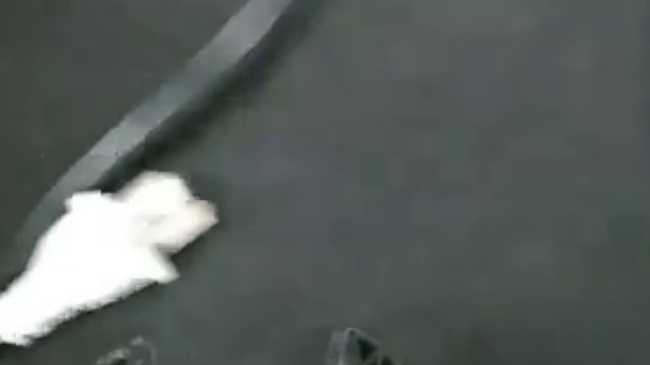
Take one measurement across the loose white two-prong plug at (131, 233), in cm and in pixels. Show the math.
Physical span ≈ 4.9 cm
Endpoints: (6, 289), (207, 200)
Span in pixels = √((207 - 6)² + (289 - 200)²) = 220 px
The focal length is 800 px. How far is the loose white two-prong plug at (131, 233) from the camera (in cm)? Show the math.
Distance = focal length · physical span / span in pixels = 800 · 4.9 / 220 = 17.8 cm
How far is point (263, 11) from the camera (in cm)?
17.9
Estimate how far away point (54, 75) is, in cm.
17.8
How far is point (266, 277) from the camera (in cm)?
18.4
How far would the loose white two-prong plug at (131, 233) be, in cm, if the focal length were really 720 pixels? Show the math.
Distance = focal length · physical span / span in pixels = 720 · 4.9 / 220 = 16.0 cm
